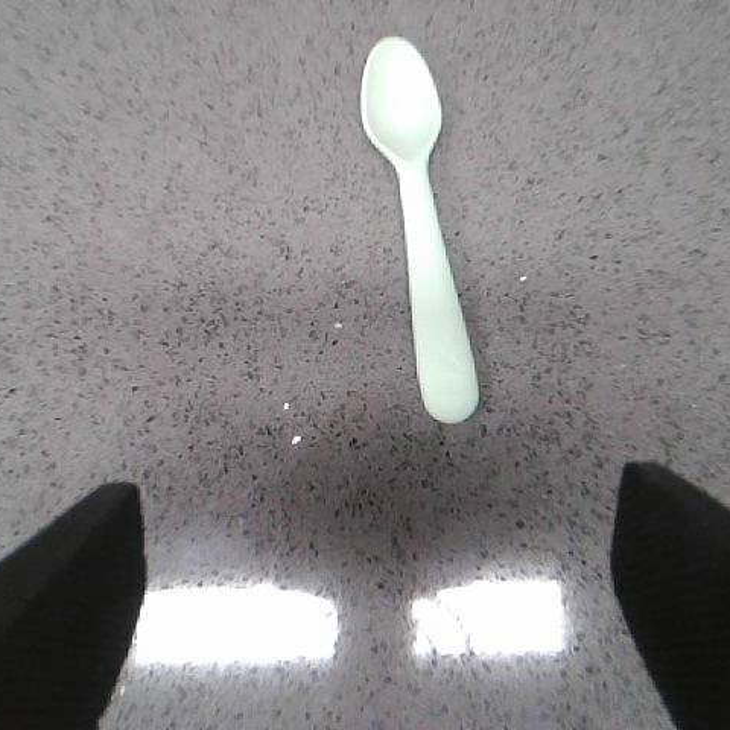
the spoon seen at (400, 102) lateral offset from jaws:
Right: 1.3cm
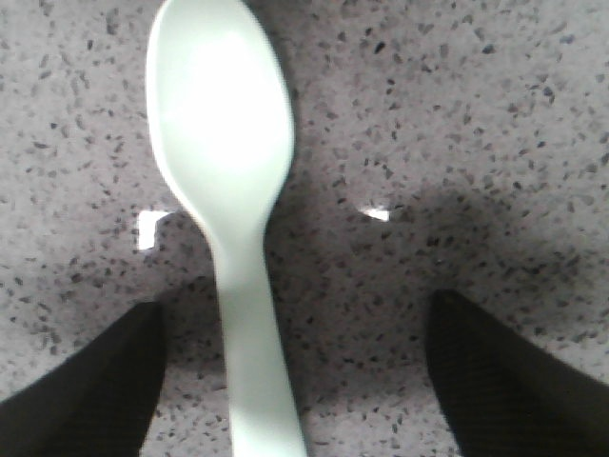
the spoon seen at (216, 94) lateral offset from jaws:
Left: 1.7cm
